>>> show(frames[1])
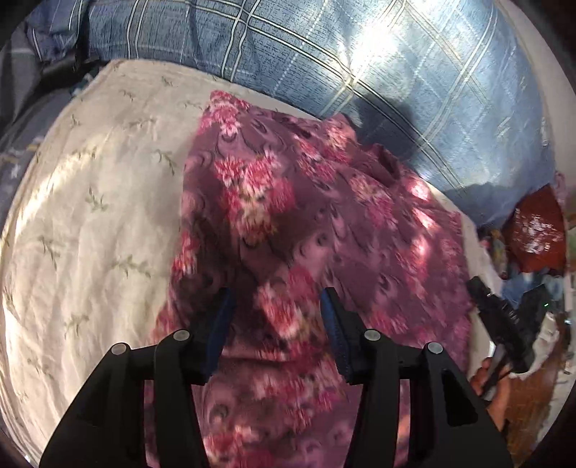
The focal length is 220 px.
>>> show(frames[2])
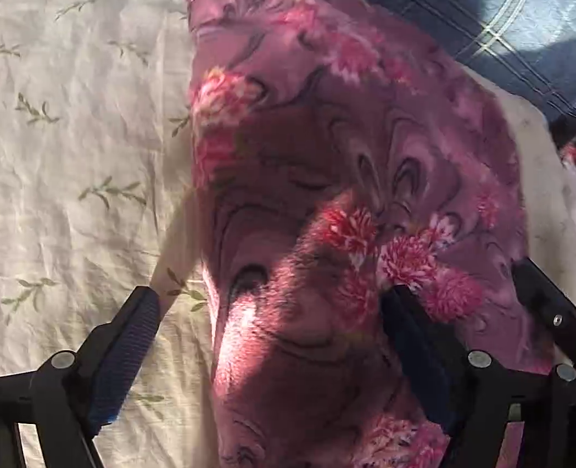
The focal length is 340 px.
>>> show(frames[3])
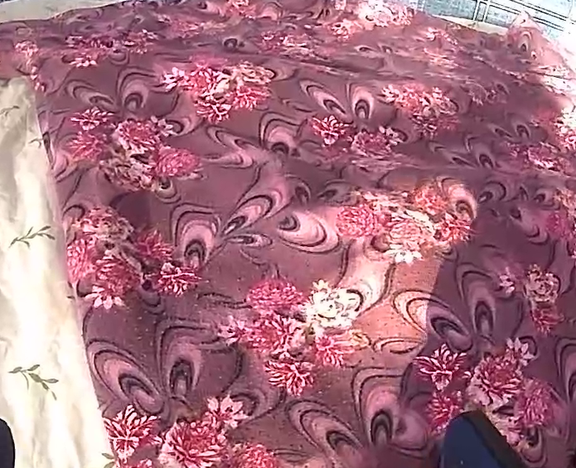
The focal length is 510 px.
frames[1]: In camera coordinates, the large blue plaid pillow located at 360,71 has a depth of 191 millimetres.
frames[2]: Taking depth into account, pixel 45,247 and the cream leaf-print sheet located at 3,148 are 48 millimetres apart.
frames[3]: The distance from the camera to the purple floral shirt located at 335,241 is 263 millimetres.
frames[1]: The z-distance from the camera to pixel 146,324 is 94 millimetres.
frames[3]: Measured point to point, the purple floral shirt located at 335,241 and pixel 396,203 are 44 millimetres apart.
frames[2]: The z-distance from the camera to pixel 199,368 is 116 millimetres.
